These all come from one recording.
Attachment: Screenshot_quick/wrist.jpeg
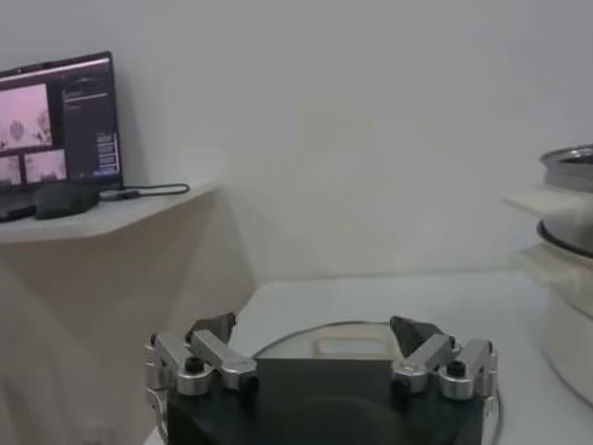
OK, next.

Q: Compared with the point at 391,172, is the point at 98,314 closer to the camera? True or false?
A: False
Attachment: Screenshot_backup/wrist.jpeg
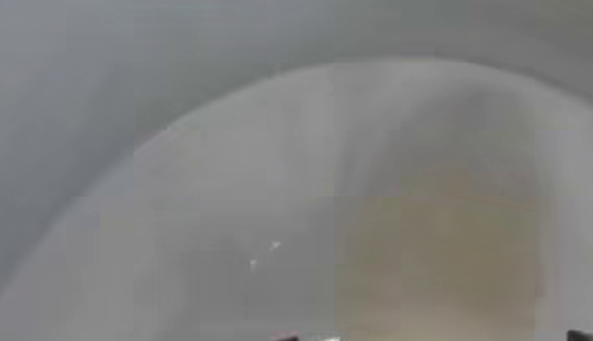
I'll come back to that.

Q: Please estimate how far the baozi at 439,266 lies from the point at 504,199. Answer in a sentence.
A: The baozi at 439,266 and the point at 504,199 are 1.4 in apart.
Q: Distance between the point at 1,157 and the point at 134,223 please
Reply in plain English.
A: Straight-line distance, the point at 1,157 to the point at 134,223: 2.1 in.
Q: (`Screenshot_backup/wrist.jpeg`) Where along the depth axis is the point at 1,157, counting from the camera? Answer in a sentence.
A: Looking through the camera, the point at 1,157 is about 10.0 in away.
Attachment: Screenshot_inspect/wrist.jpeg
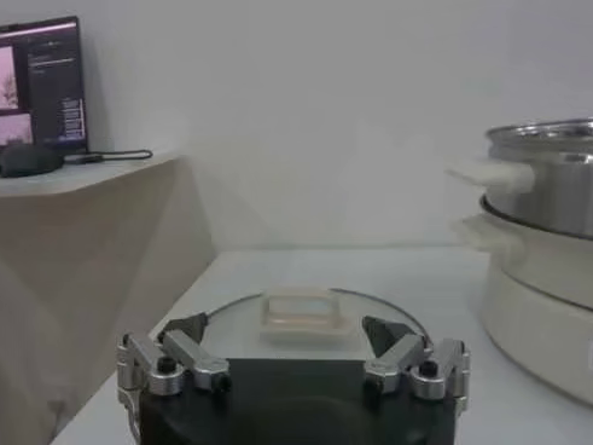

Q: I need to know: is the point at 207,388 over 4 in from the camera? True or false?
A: True
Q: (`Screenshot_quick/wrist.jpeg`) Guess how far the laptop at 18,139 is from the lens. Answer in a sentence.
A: The camera sees the laptop at 18,139 at a depth of 30.9 in.
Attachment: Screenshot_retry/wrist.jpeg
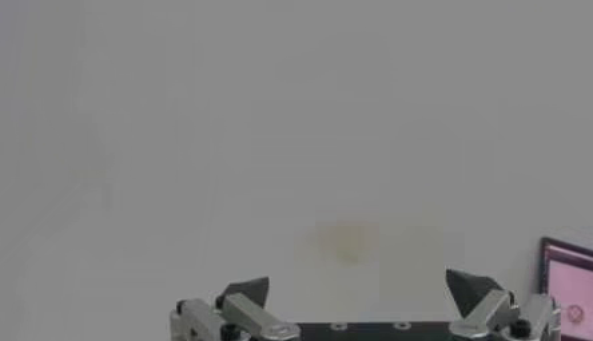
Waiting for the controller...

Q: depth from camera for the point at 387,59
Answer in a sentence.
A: In camera coordinates, the point at 387,59 has a depth of 28.9 in.
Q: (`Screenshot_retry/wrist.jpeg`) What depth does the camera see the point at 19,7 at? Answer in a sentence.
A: Seen from the camera, the point at 19,7 lies at a depth of 27.9 in.
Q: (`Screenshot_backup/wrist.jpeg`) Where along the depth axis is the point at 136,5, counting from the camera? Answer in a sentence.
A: In camera coordinates, the point at 136,5 has a depth of 10.1 in.
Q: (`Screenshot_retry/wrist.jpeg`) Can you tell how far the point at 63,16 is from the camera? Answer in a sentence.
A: The camera sees the point at 63,16 at a depth of 27.8 in.
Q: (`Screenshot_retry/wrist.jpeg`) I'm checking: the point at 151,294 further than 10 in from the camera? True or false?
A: True
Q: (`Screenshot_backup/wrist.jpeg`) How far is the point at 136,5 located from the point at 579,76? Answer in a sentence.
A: The estimated distance from the point at 579,76 to the point at 136,5 is 6.9 in.
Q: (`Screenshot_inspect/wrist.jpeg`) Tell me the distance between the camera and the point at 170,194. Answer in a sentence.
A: The point at 170,194 lies at roughly 31.2 in from the camera.
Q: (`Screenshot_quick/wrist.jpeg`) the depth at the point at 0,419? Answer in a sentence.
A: Along the camera's viewing axis, the point at 0,419 is 33.1 in out.
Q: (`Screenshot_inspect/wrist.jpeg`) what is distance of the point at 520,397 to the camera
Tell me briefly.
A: The camera depth at the point at 520,397 is 14.6 in.
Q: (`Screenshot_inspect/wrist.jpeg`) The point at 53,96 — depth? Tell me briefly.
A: The point at 53,96 is at a depth of 28.7 in.
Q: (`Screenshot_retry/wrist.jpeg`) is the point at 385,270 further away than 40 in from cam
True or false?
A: False
